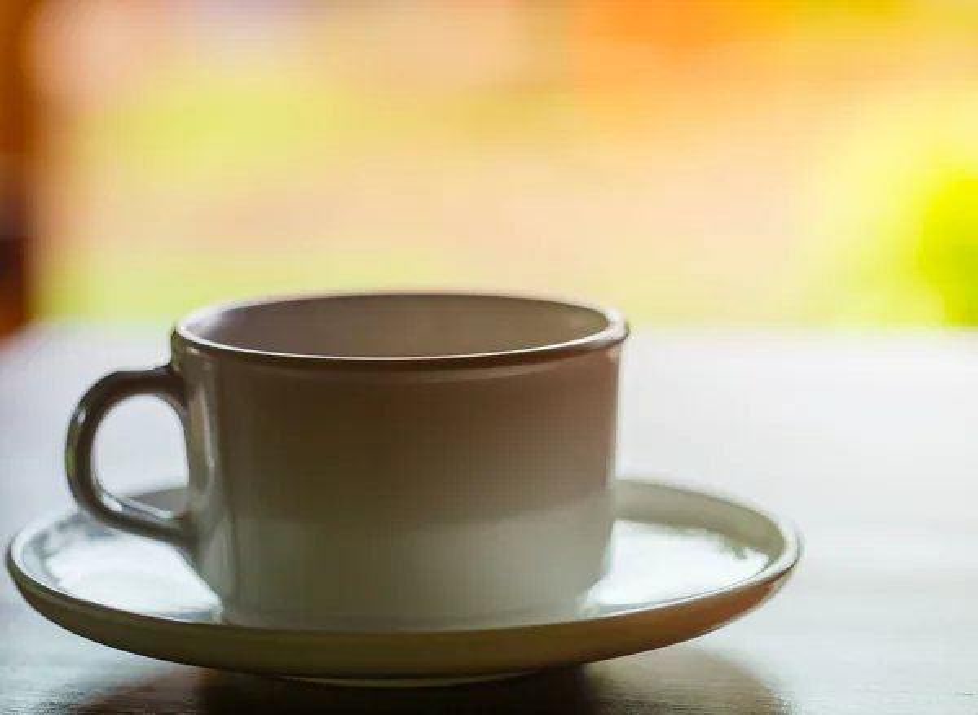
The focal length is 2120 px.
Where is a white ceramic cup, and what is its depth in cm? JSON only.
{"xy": [385, 455], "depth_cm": 37.9}
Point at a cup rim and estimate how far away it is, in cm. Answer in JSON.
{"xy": [403, 362], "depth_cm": 37.6}
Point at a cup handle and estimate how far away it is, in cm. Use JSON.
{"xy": [85, 447], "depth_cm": 41.9}
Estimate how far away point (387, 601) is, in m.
0.383
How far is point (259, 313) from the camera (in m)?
0.451
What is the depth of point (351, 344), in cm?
47.0
